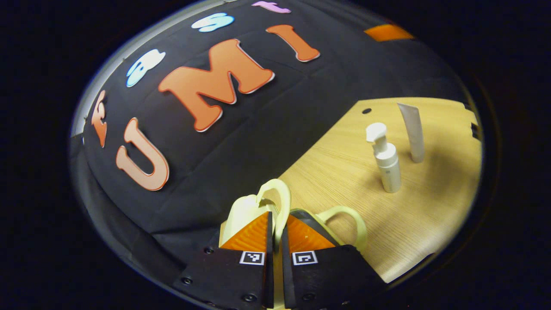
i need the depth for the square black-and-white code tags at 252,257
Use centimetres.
5.9
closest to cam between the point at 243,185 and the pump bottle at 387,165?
pump bottle at 387,165
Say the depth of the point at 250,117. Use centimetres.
53.3
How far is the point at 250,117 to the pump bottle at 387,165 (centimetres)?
50.2
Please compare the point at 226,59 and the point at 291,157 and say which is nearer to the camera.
point at 226,59
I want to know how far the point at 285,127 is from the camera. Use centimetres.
58.6
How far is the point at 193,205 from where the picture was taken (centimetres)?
57.5
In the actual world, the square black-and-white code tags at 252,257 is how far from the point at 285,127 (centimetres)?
57.2
